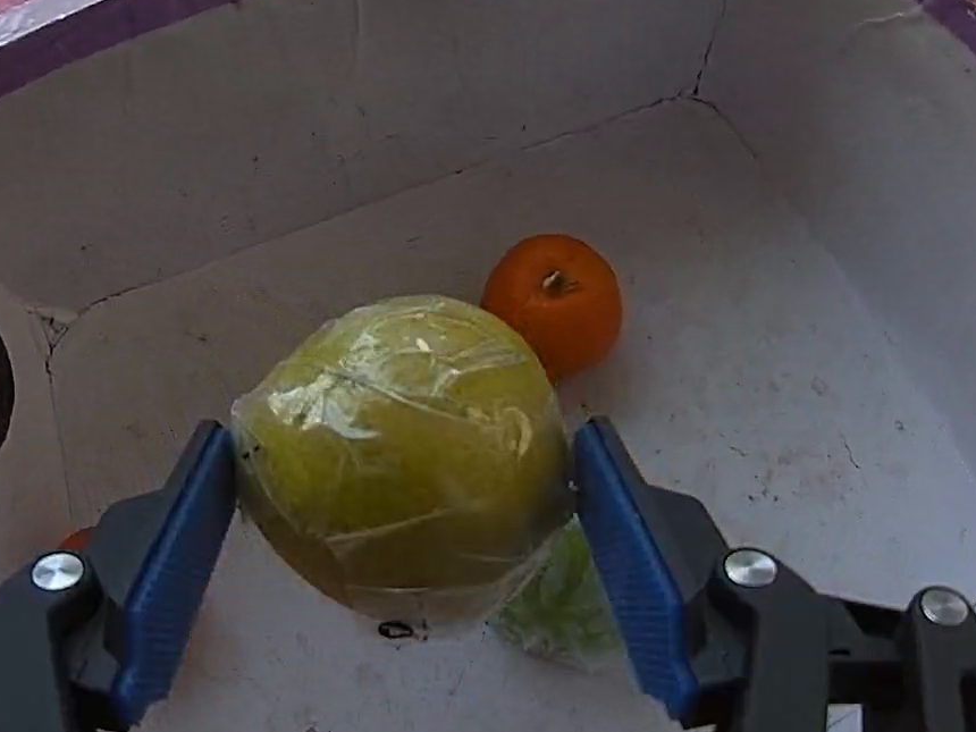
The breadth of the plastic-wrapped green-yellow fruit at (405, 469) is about 54 mm.
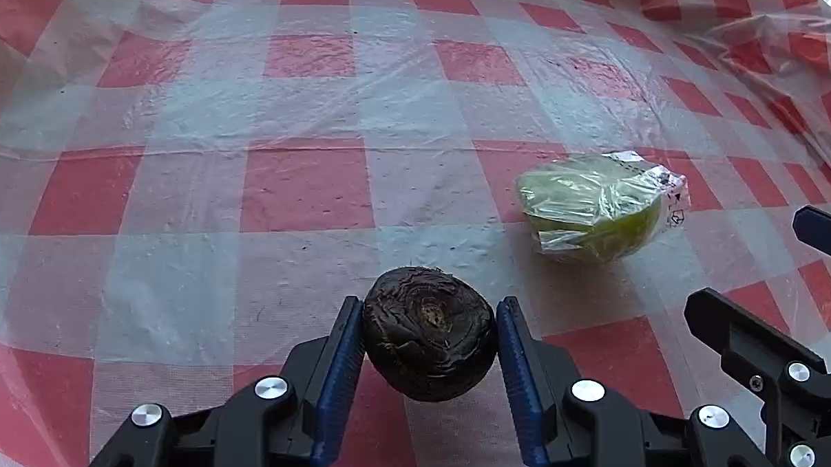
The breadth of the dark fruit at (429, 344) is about 40 mm.
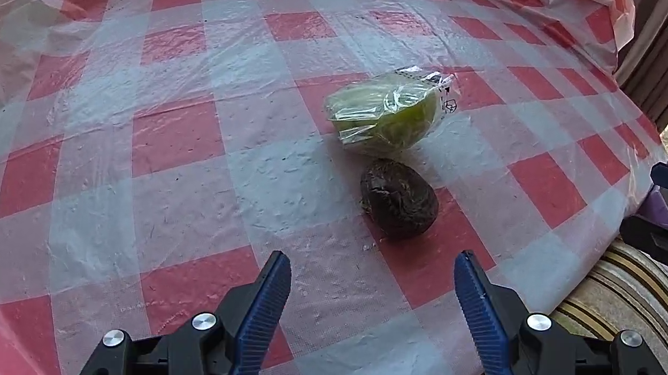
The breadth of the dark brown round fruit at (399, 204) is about 41 mm.
